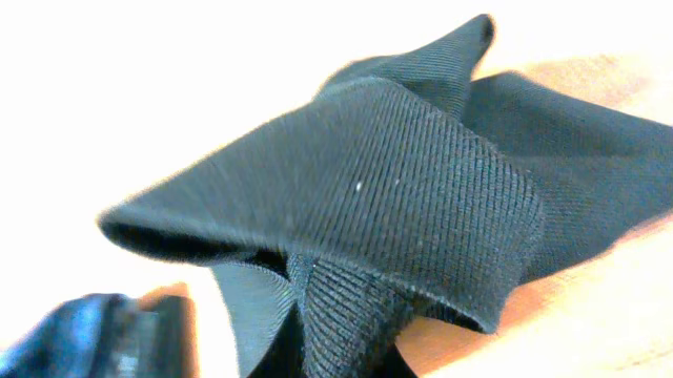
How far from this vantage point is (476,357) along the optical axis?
0.187m

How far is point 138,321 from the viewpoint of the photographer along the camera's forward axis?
326 mm

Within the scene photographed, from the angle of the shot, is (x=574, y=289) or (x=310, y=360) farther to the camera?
(x=574, y=289)

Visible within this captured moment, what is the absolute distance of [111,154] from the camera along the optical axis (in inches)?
14.58

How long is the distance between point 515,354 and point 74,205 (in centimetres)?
47.4

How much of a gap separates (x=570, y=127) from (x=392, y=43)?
0.152 meters

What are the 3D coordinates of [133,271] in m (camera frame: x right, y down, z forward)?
(-0.277, 0.111, 0.459)

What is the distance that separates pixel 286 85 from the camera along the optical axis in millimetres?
349

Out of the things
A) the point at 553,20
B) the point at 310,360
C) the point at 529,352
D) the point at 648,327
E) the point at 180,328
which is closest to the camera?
the point at 310,360

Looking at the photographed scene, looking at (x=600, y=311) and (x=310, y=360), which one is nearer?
(x=310, y=360)

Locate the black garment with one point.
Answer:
(400, 200)

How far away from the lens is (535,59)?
0.676ft

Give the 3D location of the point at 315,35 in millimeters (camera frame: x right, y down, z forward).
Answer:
(-21, -154, 338)

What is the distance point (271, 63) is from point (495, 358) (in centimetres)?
31.5

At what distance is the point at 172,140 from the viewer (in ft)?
1.250

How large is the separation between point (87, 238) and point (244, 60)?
34.1cm

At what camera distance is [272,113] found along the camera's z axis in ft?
1.151

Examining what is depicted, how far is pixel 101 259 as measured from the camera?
508 mm
